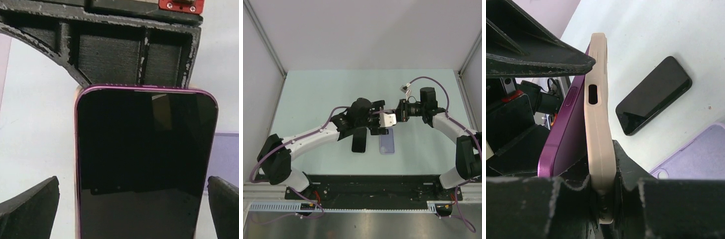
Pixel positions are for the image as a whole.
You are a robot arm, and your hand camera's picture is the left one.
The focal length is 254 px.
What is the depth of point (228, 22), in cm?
31.7
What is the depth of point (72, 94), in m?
0.447
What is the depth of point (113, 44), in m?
0.122
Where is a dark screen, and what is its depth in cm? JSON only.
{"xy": [144, 186], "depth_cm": 13.2}
